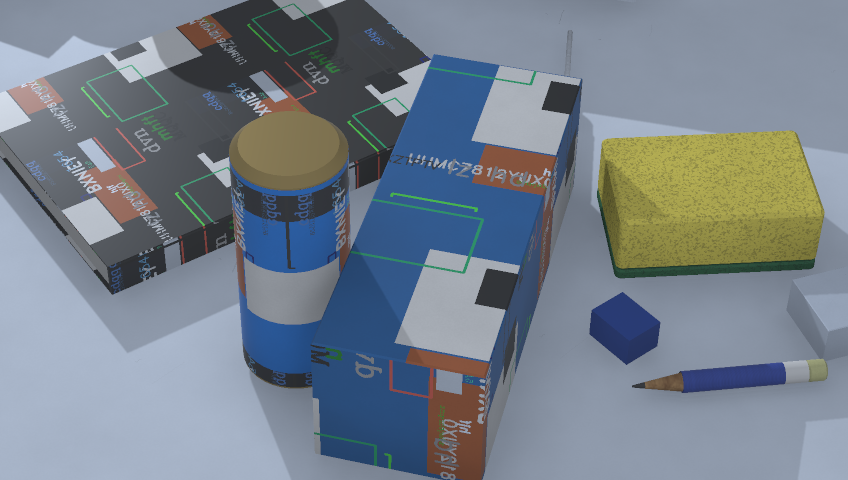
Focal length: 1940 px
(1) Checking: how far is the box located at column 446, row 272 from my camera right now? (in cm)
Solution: Roughly 88.5 centimeters from the viewpoint.
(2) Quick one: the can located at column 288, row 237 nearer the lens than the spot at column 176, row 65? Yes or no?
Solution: yes
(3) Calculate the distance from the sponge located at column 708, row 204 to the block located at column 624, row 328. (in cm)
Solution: About 8.3 centimeters, straight-line.
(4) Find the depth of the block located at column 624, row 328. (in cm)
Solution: It's about 94.0 centimeters away.
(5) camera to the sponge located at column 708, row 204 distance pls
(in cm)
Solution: Around 97.4 centimeters.
